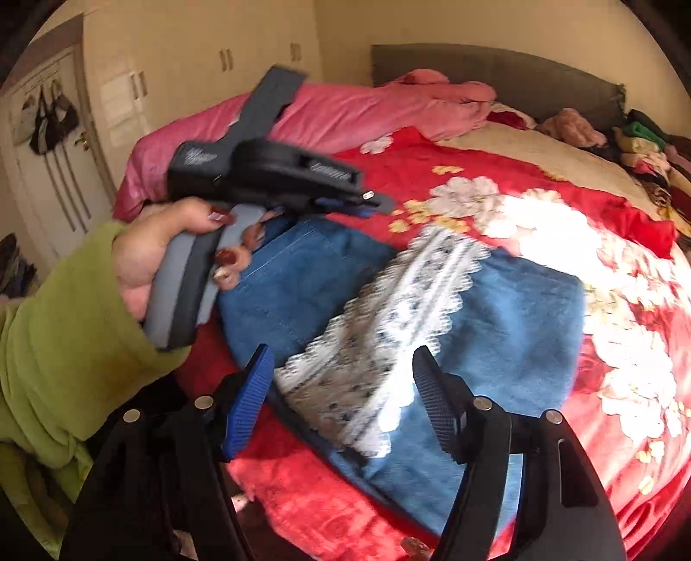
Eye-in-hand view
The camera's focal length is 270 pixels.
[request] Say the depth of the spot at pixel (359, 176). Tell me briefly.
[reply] From the viewpoint of this photo, the spot at pixel (359, 176) is 161 millimeters away.
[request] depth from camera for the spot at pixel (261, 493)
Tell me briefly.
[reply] Relative to the camera, the spot at pixel (261, 493) sits at a depth of 143 millimeters.
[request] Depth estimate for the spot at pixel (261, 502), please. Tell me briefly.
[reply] The distance between the lens and the spot at pixel (261, 502) is 140 millimeters.
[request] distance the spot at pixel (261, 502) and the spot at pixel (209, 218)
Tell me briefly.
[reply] The spot at pixel (261, 502) and the spot at pixel (209, 218) are 204 millimeters apart.
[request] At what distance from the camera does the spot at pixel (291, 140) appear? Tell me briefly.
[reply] Looking through the camera, the spot at pixel (291, 140) is about 524 millimeters away.
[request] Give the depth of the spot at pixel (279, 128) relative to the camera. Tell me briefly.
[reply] The camera sees the spot at pixel (279, 128) at a depth of 505 millimeters.
